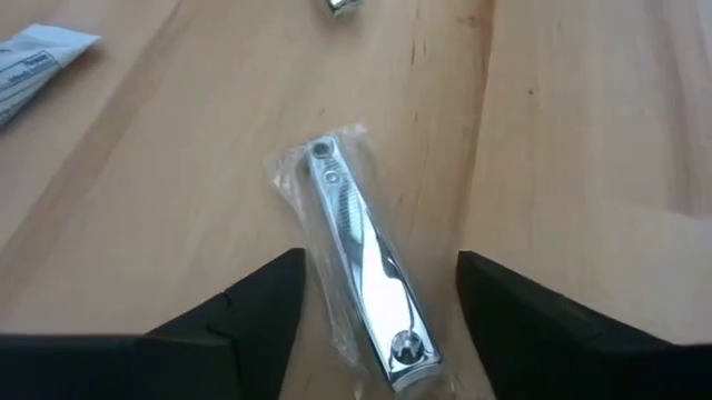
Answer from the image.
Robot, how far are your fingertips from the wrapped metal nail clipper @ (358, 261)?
16 mm
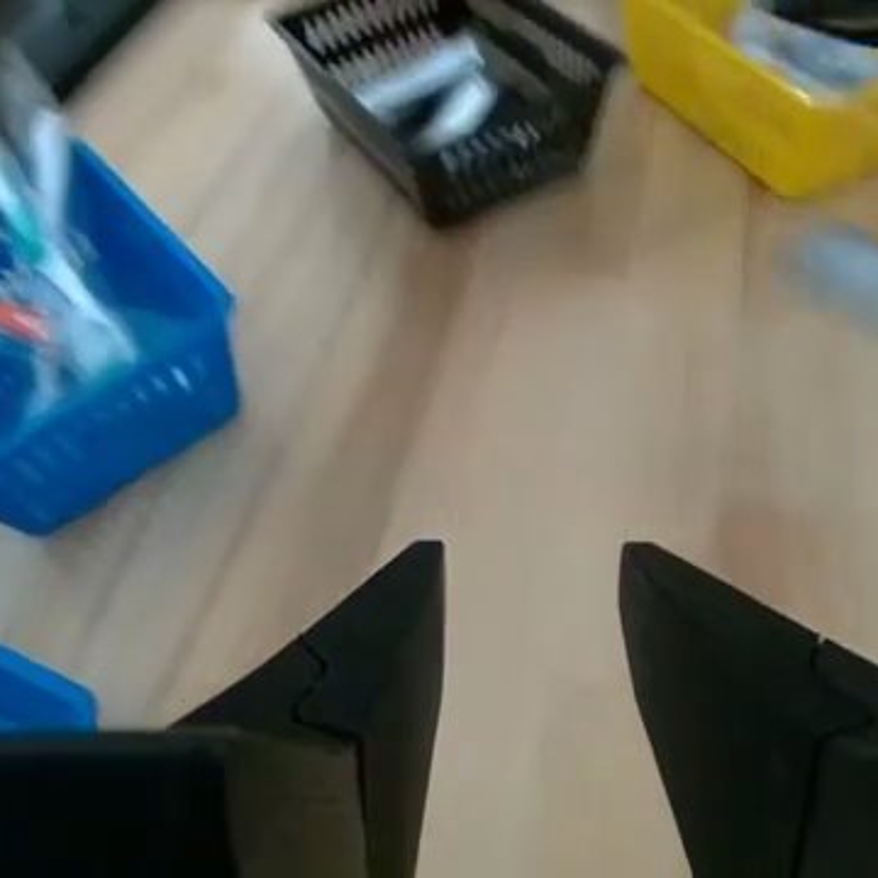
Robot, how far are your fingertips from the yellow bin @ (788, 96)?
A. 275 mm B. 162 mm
A
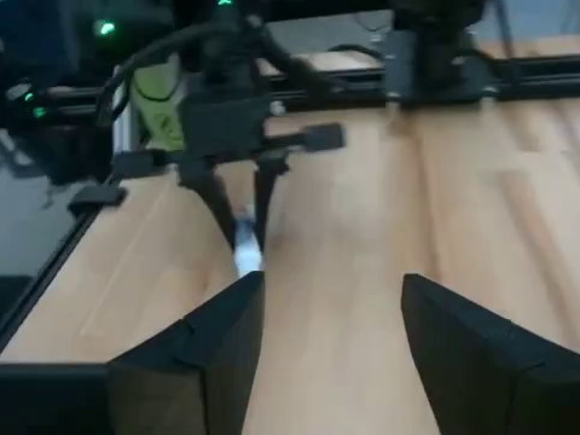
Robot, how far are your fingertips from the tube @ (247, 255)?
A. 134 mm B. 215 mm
B
